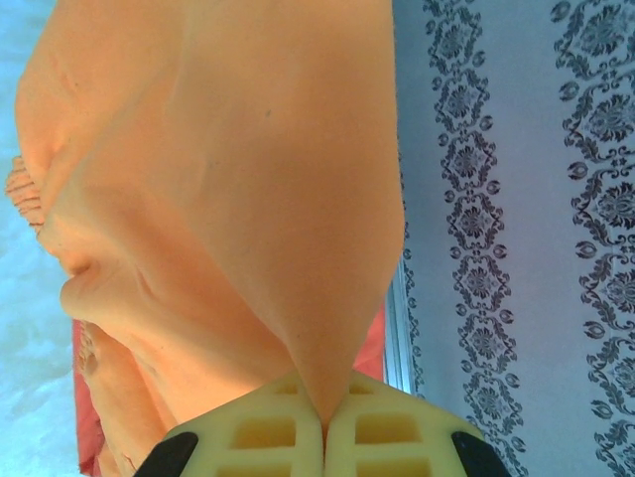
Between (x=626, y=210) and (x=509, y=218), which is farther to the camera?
(x=509, y=218)

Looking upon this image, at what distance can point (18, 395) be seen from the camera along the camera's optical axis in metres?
0.284

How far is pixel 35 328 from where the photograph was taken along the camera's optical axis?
0.952 ft

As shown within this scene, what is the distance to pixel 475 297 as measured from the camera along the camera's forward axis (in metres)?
0.382

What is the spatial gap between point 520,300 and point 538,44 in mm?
207

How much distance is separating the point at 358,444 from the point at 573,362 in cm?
31.0

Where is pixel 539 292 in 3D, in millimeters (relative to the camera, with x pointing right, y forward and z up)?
(183, 320, -41)

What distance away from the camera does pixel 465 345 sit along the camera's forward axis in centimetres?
40.0

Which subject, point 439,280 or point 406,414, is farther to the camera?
point 439,280

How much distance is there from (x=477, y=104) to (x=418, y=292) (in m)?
0.213

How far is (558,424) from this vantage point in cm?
31.4

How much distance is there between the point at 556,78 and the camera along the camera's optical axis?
29.0 cm

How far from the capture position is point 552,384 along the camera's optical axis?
31.6 cm

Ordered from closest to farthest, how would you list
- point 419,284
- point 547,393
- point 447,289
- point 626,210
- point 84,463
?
1. point 626,210
2. point 84,463
3. point 547,393
4. point 447,289
5. point 419,284

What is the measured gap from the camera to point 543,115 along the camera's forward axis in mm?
302

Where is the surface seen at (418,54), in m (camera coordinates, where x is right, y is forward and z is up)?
(0.109, 0.421, 0.204)

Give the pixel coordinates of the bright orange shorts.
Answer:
(218, 179)

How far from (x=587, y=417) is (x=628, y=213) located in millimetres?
156
